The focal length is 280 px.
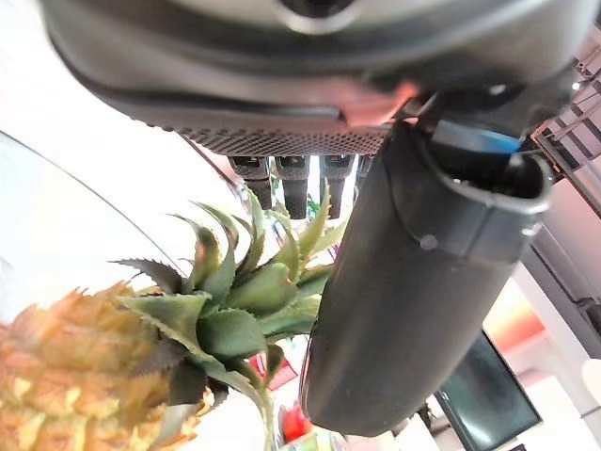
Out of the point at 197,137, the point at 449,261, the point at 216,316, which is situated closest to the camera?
the point at 449,261

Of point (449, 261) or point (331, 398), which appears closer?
point (449, 261)

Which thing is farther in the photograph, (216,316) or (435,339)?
(216,316)

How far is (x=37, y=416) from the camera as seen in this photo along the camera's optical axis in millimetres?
79

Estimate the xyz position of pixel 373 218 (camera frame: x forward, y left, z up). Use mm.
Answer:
(58, -15, 1)

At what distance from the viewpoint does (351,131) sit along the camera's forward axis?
67 millimetres

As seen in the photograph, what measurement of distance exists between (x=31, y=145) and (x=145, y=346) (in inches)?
10.88

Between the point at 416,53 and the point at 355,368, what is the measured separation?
7.1cm

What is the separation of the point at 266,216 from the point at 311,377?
0.226ft

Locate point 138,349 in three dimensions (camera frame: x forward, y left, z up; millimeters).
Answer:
(96, 54, -42)

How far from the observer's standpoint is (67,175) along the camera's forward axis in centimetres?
29.0

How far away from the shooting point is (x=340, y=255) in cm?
7.1

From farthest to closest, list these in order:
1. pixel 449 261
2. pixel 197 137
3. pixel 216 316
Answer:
1. pixel 216 316
2. pixel 197 137
3. pixel 449 261

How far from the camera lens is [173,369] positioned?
9.4cm

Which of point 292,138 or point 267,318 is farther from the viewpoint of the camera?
point 267,318

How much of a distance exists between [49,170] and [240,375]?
29.1cm

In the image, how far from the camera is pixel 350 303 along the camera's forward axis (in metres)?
0.068

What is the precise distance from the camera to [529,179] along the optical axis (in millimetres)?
55

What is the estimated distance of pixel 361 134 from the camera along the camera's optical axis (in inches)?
2.77

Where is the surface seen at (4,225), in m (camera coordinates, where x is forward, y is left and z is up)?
(0.207, 0.208, 0.000)

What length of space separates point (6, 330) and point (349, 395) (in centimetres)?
12.3

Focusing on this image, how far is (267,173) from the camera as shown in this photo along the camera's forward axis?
12.9 centimetres
